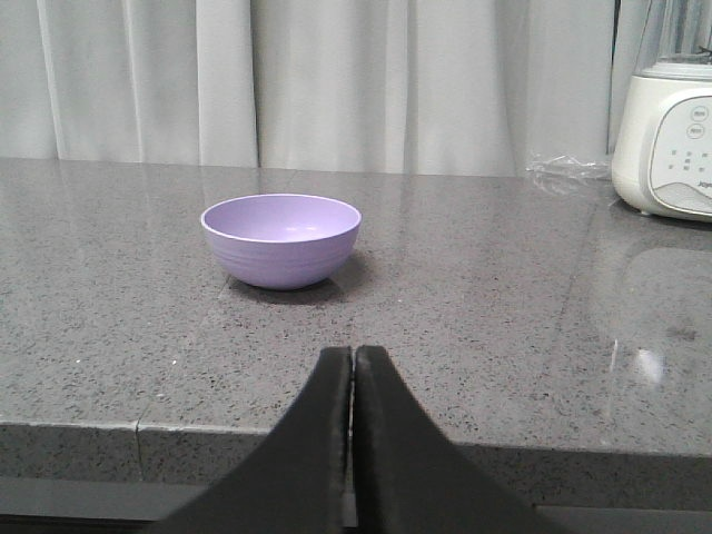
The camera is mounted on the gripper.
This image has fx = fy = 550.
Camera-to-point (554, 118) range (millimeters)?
The distance from the camera to point (554, 118) is 882 mm.
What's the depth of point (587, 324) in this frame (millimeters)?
Judging by eye, point (587, 324) is 422 mm from the camera.
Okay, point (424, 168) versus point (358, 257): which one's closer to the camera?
From the camera's viewpoint, the closer of point (424, 168) and point (358, 257) is point (358, 257).
